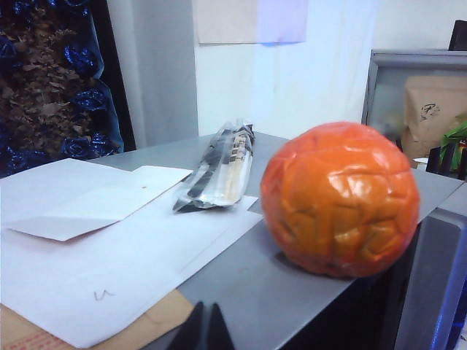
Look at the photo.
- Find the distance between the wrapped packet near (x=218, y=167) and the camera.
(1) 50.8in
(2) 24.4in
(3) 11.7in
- (3)
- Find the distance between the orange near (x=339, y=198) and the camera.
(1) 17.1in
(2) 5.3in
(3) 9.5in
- (2)
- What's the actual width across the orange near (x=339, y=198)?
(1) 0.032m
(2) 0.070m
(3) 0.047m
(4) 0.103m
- (2)
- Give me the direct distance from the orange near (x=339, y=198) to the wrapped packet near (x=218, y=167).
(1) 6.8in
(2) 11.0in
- (1)
